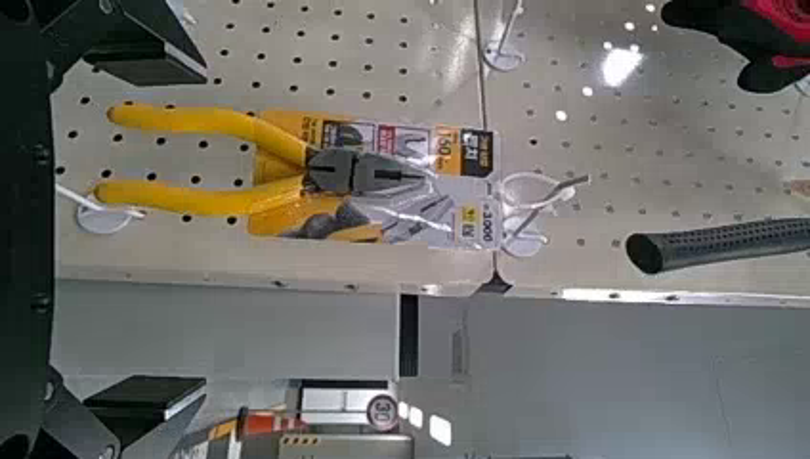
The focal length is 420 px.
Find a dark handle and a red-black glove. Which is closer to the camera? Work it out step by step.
Dark handle: at (661, 253), depth ≈ 20.4 cm
Red-black glove: at (757, 25), depth ≈ 29.2 cm
Compare the depths: 20.4 < 29.2
Closer: dark handle
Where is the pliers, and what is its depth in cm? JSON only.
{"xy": [316, 176], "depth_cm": 20.3}
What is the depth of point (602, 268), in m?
0.31
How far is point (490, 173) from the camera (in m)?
0.23
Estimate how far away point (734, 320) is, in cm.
104.1
